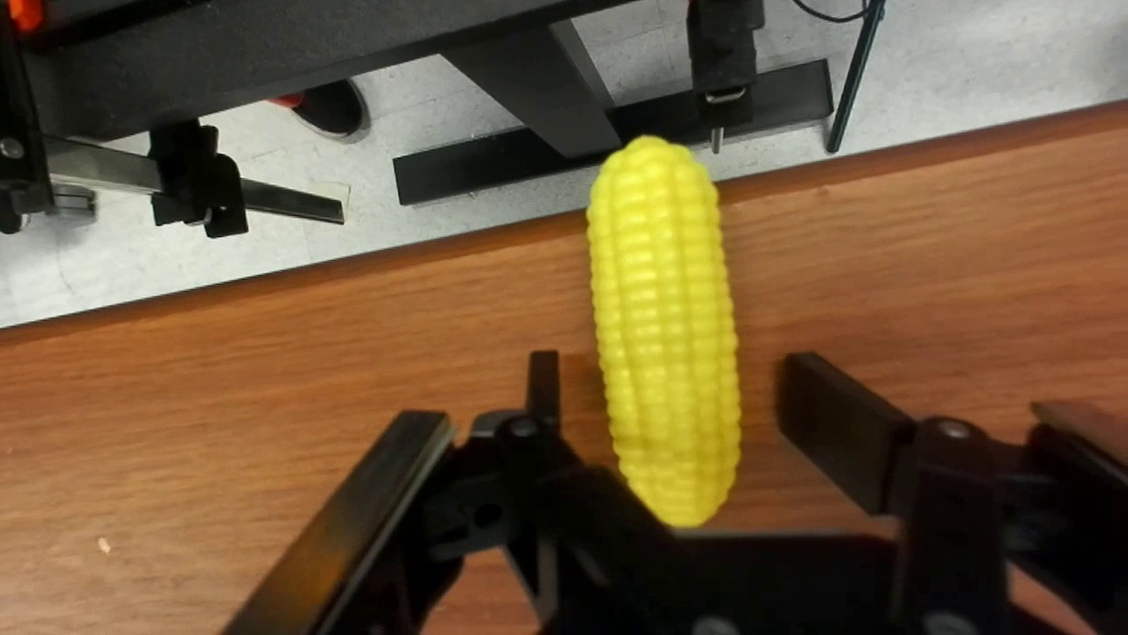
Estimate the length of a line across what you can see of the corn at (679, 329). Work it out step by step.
Physical size ≈ 3.2 cm
Endpoints: (597, 339), (733, 324)
Size in pixels = √((733 - 597)² + (339 - 324)²) = 137 px
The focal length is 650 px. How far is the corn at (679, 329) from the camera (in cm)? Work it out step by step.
Distance = focal length · physical size / size in pixels = 650 · 3.2 / 137 = 15.2 cm
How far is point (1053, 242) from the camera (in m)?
0.152
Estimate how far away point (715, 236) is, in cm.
15.1
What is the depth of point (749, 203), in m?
0.166
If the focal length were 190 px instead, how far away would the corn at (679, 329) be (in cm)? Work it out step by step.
Distance = focal length · physical size / size in pixels = 190 · 3.2 / 137 = 4.4 cm
